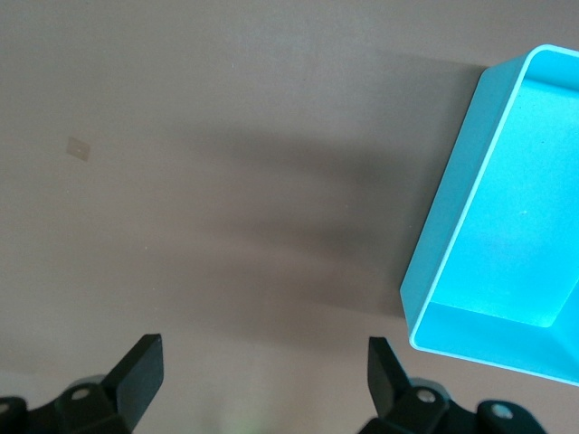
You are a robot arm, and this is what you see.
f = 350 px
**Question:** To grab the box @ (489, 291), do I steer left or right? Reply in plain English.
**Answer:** In the photo, the box @ (489, 291) is found to the right of the gripper.

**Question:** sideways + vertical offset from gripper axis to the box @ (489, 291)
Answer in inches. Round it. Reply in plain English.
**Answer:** In the gripper's frame, pointing the fingers straight at the box @ (489, 291) calls for a shift of 11 in to the right and 3 in down.

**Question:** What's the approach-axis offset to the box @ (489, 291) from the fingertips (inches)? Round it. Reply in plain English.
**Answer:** Along the gripper's pointing direction, the box @ (489, 291) lies ahead of the fingertips by 12 in.

